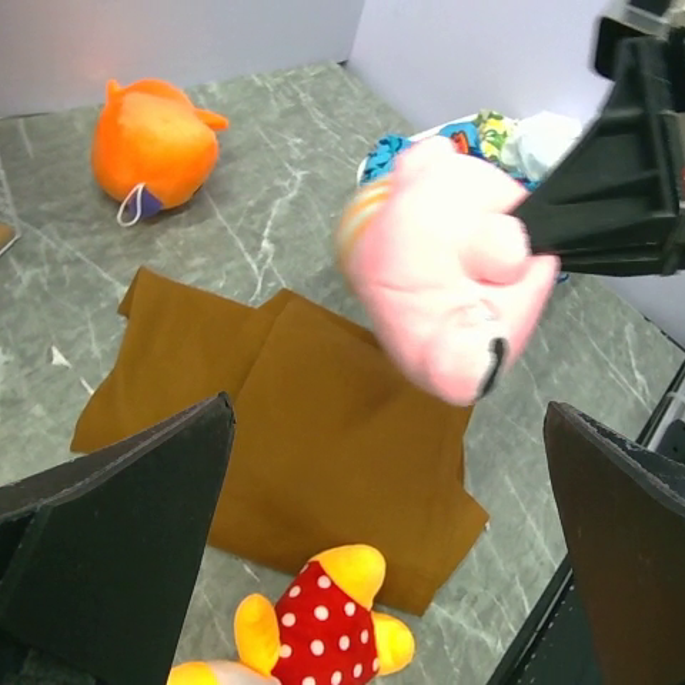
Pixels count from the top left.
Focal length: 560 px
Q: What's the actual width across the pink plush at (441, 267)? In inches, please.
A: I'd estimate 3.0 in.
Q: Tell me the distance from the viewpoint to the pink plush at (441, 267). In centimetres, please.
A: 23.7 cm, roughly.
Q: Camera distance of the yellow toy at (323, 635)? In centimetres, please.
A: Somewhere near 33.9 cm.
